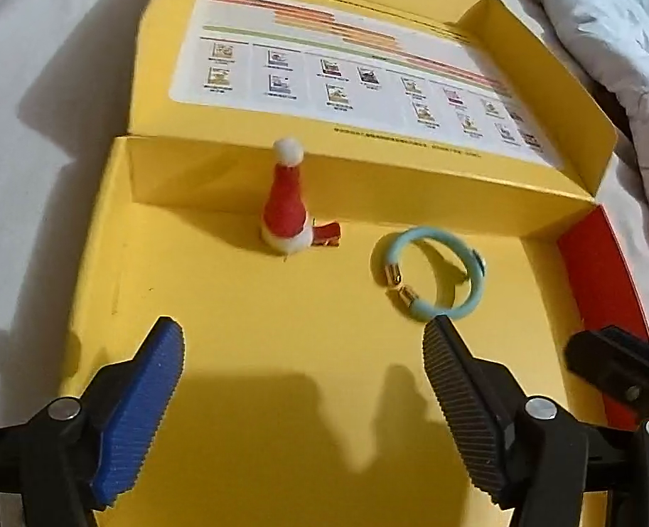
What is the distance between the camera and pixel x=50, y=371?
0.173 m.
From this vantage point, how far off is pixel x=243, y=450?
0.192 m.
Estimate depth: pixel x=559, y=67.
0.311 m.
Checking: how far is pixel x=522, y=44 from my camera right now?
0.354 m.
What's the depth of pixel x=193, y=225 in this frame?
0.239 m.
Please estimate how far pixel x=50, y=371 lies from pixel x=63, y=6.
0.288 m.
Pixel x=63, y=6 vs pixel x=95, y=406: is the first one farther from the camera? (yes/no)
Yes.
